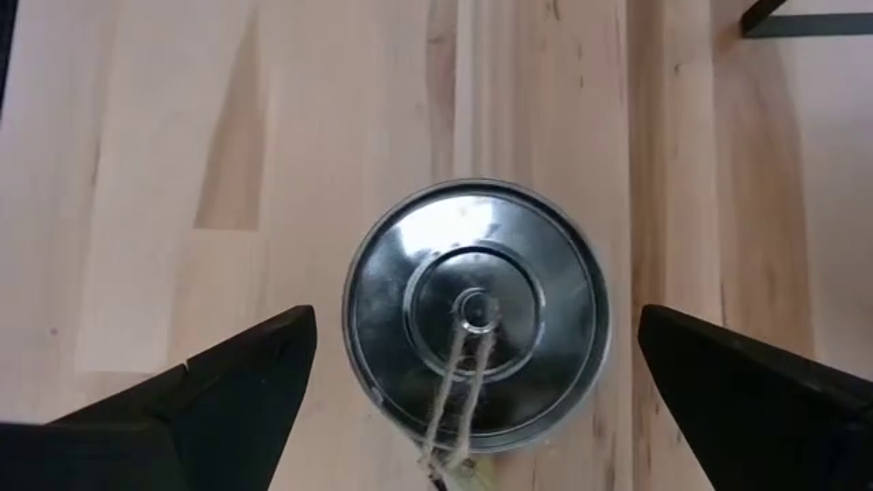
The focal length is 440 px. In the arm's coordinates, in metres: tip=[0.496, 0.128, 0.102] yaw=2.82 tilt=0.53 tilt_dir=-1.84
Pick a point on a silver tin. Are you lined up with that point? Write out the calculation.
Silver tin: at (474, 313)
Going straight down, the gripper lands at: (484, 321)
Gap right in the image ≈ -0.003 m
Gap up in the image ≈ 0.003 m
Image right, in the arm's axes = (cos(yaw), sin(yaw)) = (cos(2.82), sin(2.82)) = (-0.949, 0.316)
Image up, in the arm's axes = (-sin(yaw), cos(yaw)) = (-0.316, -0.949)
Move = gap right × image right + gap up × image up = -0.003 × (-0.949, 0.316) + 0.003 × (-0.316, -0.949) = (0.002, -0.004) m
Target = tip + move = (0.496, 0.128) + (0.002, -0.004) = (0.498, 0.124) m
Length of the move = √(0.002² + (-0.004)²) = 0.004 m
Lined up (within 0.02 m)? 0.004 < 0.02, so yes
